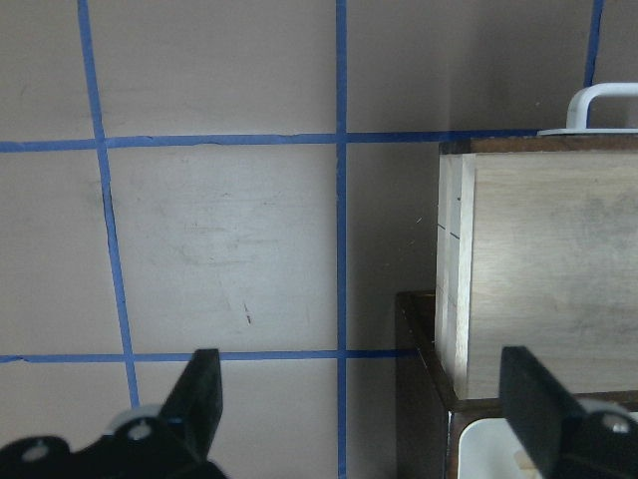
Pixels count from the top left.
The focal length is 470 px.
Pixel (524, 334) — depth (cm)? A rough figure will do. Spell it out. Thirty-eight centimetres
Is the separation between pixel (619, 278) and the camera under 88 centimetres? Yes
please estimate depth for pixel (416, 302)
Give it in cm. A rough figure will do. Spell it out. Forty-seven centimetres
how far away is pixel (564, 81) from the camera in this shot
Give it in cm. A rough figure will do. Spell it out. Forty-five centimetres
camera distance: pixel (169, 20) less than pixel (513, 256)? No
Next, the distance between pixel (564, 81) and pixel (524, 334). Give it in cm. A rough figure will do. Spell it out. Twenty-five centimetres
